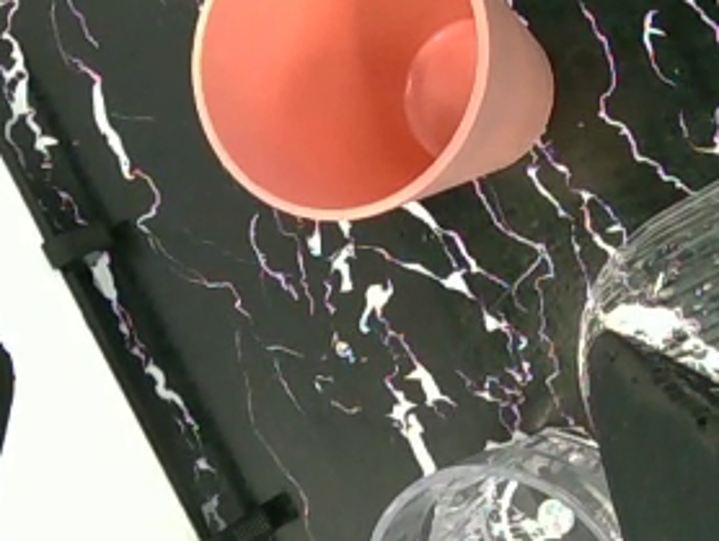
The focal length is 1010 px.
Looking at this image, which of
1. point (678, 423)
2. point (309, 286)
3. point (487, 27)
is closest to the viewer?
point (678, 423)

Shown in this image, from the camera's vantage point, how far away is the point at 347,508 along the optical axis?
0.420 m

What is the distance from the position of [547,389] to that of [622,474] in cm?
24.6

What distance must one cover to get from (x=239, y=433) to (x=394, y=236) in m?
0.113

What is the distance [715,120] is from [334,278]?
15.7 cm

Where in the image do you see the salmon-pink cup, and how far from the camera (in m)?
(350, 68), 0.359 m

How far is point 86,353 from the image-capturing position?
432 mm

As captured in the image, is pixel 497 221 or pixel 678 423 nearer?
pixel 678 423

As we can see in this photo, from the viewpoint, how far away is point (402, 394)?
1.332 feet

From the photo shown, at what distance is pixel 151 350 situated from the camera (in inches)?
17.92

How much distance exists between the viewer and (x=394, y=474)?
410 millimetres

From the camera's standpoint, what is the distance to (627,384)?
13.6 cm

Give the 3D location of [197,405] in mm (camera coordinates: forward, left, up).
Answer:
(447, 72, -59)

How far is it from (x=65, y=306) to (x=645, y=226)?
9.59 inches

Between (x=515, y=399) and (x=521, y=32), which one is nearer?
(x=521, y=32)

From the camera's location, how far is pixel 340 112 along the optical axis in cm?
35.1

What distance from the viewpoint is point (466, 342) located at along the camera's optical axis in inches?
15.48

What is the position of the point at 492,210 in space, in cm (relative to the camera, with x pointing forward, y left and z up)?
(38.4, -5.0, 2.3)
